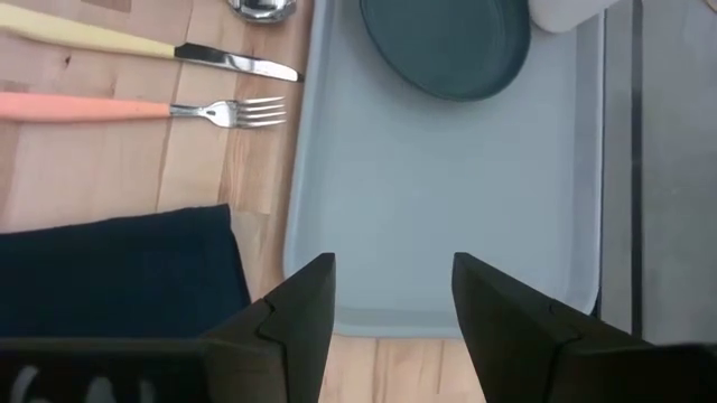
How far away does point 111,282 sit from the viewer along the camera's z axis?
26.7 cm

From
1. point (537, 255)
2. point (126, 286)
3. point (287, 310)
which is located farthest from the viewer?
point (537, 255)

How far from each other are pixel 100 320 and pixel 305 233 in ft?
0.535

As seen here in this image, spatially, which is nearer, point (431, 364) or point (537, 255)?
point (431, 364)

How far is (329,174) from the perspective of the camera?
33.4cm

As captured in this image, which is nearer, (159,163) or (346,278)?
(159,163)

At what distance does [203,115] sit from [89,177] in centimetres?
9.6

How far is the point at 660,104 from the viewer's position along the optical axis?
1.661 feet

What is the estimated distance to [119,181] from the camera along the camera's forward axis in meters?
0.279

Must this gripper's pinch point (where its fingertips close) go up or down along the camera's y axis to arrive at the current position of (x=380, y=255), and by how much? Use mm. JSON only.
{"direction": "down", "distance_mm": 32}

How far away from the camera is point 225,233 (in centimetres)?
29.5

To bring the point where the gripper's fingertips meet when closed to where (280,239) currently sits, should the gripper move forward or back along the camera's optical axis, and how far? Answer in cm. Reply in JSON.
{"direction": "forward", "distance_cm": 20.7}

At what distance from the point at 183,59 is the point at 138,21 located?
0.148ft

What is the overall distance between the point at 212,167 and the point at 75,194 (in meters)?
0.098

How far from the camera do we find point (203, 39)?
309 mm

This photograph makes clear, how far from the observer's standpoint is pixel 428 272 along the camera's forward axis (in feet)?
1.180

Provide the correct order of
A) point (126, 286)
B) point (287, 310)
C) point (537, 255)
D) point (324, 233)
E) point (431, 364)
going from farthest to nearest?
1. point (537, 255)
2. point (431, 364)
3. point (324, 233)
4. point (126, 286)
5. point (287, 310)

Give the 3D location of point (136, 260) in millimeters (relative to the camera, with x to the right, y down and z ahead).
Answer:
(-168, 44, 274)

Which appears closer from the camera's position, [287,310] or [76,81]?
[287,310]

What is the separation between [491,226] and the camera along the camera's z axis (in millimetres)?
389

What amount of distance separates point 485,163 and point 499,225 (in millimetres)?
68

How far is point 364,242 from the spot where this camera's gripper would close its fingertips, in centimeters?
23.1

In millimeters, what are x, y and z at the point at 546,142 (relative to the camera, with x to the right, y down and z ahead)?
(219, -70, 423)

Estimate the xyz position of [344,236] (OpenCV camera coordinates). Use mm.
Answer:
(-13, 31, 333)

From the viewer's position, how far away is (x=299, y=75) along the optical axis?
13.12 inches

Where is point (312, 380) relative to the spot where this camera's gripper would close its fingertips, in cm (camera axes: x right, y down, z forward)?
(-2.0, 1.9, -3.2)

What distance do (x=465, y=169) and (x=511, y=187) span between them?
0.062 metres
